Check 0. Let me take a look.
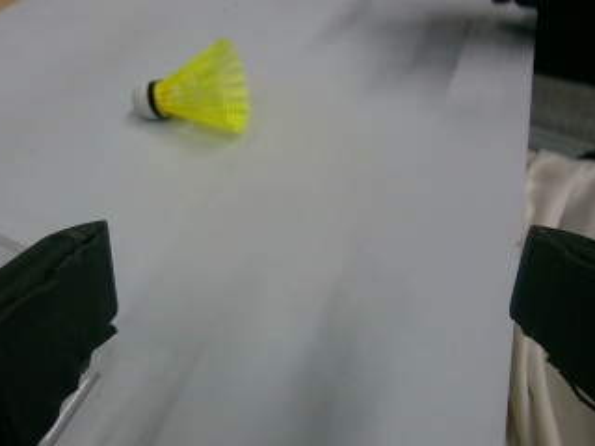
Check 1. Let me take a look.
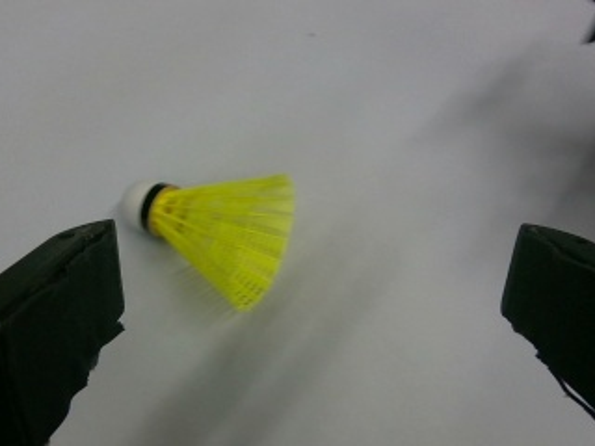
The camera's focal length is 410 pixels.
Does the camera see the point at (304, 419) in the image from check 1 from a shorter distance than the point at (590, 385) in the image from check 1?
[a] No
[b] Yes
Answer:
a
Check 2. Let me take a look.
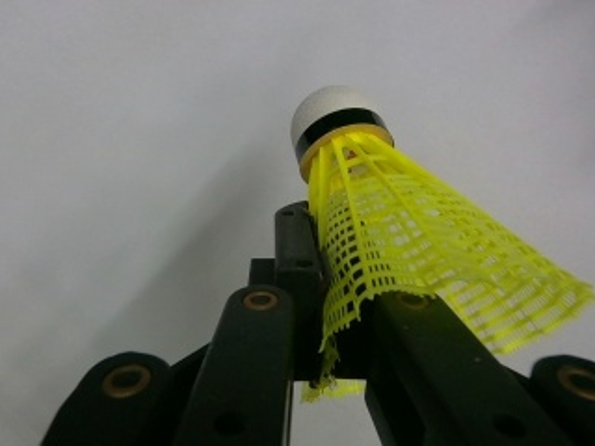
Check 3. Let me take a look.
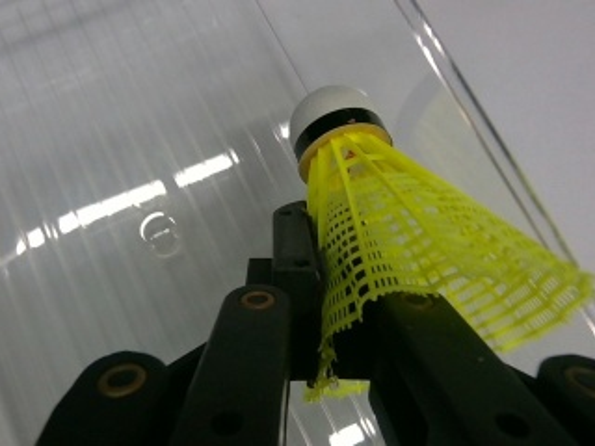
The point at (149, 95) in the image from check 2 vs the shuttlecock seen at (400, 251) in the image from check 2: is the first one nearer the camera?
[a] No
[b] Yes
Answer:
a
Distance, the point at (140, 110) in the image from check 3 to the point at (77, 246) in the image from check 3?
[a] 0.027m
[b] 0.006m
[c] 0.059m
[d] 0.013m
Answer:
c
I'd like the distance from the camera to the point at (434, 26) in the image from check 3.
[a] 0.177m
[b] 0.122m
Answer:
a
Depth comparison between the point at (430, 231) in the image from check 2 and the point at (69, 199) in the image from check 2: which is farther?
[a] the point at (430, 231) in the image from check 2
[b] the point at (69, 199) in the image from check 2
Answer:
b
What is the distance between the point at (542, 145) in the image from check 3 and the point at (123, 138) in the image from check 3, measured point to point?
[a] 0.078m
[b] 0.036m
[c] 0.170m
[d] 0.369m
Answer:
c
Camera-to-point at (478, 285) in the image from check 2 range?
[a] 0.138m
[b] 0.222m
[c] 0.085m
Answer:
c
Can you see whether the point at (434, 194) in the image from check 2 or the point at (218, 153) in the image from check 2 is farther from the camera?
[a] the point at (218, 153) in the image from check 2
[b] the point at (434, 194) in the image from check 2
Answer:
a
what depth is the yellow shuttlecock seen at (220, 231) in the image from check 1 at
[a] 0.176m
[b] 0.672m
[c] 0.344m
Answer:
a
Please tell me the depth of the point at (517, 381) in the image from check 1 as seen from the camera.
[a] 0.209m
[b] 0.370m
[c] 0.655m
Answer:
a
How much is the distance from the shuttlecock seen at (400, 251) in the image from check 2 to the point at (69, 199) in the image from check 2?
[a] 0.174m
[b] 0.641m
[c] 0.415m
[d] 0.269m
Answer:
a
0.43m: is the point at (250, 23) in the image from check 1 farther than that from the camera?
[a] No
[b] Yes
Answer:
a
